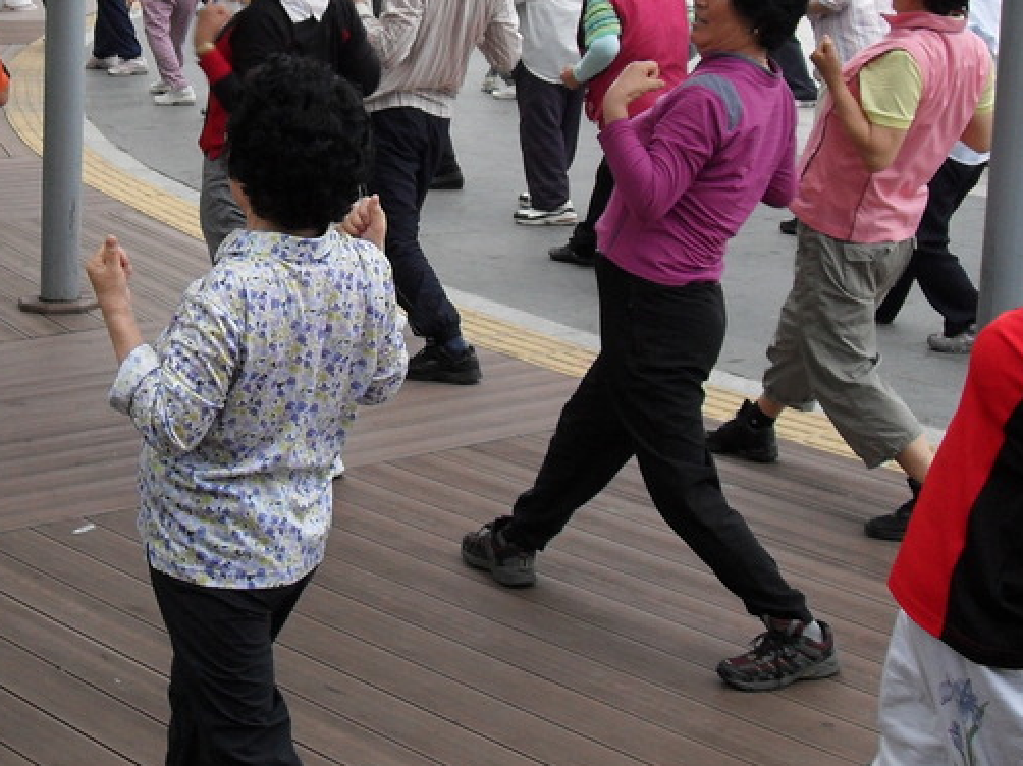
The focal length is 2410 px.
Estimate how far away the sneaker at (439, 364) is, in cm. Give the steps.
Edge pixels: (407, 364), (480, 364)
True span across the view ~ 23.3 cm
Apparent span = 480 - 407 = 73 px
Distance from the camera = focal length * true span / apparent span = 2410 * 23.3 / 73 = 769.2 cm
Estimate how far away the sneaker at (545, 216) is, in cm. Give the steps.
Edge pixels: (513, 216), (577, 213)
True span across the view ~ 28.2 cm
Apparent span = sqrt((577 - 513)**2 + (216 - 213)**2) = 64 px
Distance from the camera = focal length * true span / apparent span = 2410 * 28.2 / 64 = 1061.9 cm
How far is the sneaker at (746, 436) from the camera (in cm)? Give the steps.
Edge pixels: (706, 434), (777, 434)
True span across the view ~ 20.2 cm
Apparent span = 777 - 706 = 71 px
Distance from the camera = focal length * true span / apparent span = 2410 * 20.2 / 71 = 685.7 cm
